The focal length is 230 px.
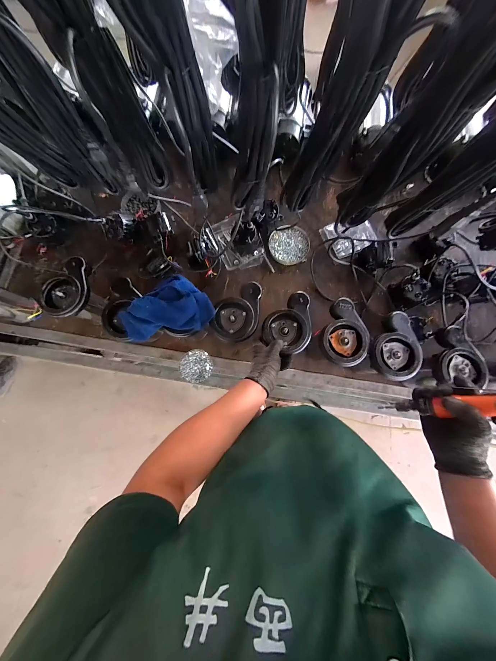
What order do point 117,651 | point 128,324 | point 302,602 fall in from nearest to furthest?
point 117,651 < point 302,602 < point 128,324

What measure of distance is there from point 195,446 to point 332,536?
0.234 meters

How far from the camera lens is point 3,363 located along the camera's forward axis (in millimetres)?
1413

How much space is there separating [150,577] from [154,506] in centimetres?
8.6

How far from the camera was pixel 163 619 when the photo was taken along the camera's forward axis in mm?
157

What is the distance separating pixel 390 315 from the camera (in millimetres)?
595

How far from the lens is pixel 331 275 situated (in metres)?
0.787

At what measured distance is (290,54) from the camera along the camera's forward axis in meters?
0.459

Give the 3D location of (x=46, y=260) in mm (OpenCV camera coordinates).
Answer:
(-738, -255, 836)

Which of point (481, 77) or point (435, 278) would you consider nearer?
point (481, 77)

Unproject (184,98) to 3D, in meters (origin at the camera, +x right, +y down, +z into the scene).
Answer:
(-0.073, -0.266, 0.263)

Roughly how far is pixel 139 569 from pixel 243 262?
745 mm

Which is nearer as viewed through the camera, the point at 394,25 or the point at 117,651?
the point at 117,651

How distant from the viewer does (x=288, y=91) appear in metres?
0.516

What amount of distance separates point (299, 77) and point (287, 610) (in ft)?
2.752

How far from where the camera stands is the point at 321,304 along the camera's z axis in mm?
811

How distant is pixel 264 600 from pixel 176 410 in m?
1.362

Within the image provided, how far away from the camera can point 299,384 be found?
2.367 feet

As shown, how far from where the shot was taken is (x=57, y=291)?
1.987 ft

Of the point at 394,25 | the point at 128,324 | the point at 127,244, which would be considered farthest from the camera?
the point at 127,244

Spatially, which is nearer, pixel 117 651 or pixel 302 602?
pixel 117 651

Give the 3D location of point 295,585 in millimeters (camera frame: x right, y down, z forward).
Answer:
(37, 197, 176)

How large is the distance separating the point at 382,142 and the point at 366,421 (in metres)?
1.486
